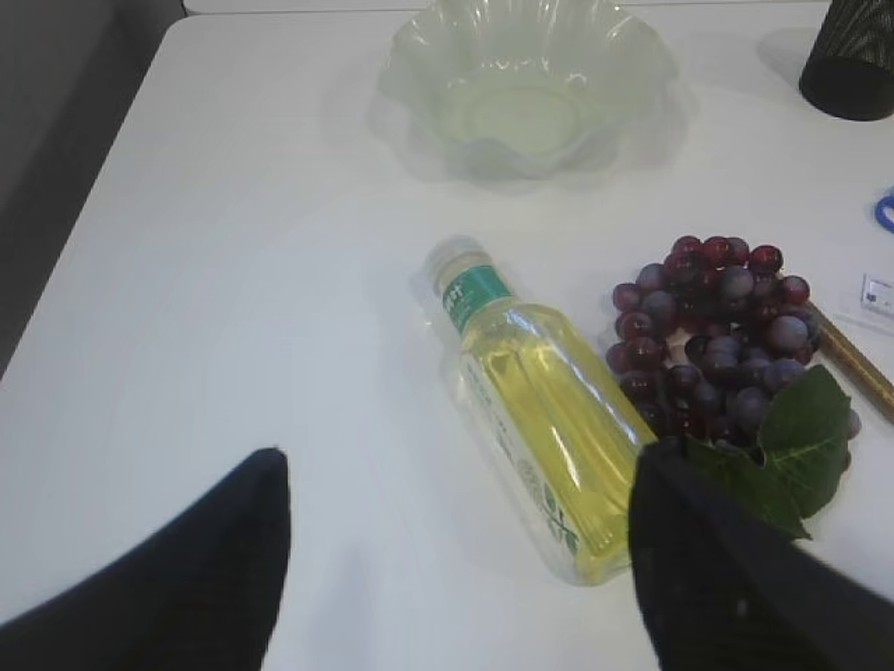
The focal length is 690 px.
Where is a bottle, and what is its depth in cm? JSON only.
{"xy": [569, 432], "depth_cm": 32.1}
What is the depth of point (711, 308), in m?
0.394
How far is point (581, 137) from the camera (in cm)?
49.4
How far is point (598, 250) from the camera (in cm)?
47.3
